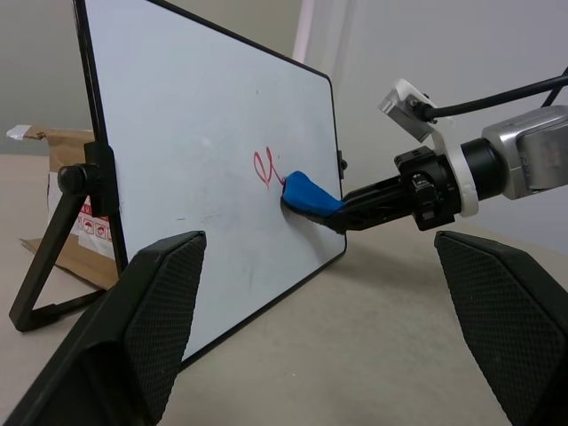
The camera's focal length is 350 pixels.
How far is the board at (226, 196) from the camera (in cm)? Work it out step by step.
Actual span ≈ 21.5 cm
Edges: (197, 17), (247, 317)
Span in pixels = sqrt((247 - 197)^2 + (317 - 17)^2) = 304 px
Distance from the camera = focal length * actual span / span in pixels = 350 * 21.5 / 304 = 24.8 cm
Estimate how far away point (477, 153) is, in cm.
26.4
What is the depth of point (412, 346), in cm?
27.6
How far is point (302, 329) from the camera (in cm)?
27.5
